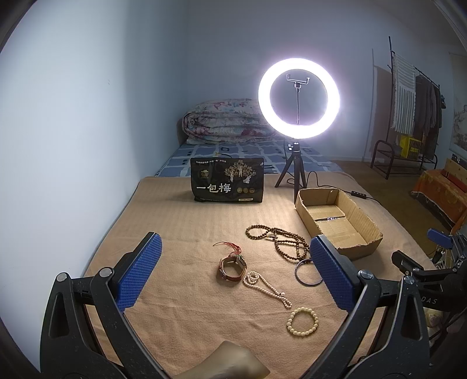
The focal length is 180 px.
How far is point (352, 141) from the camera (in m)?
1.85
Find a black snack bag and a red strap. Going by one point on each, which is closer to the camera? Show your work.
Black snack bag: at (228, 179), depth ≈ 57.8 cm
Red strap: at (231, 266), depth ≈ 36.7 cm
Comparison: 36.7 < 57.8
Closer: red strap
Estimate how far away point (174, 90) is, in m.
1.10
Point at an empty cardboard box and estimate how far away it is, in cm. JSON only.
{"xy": [362, 230], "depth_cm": 40.5}
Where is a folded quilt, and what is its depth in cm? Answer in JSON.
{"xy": [224, 122], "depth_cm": 125.6}
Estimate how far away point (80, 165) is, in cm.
34.2
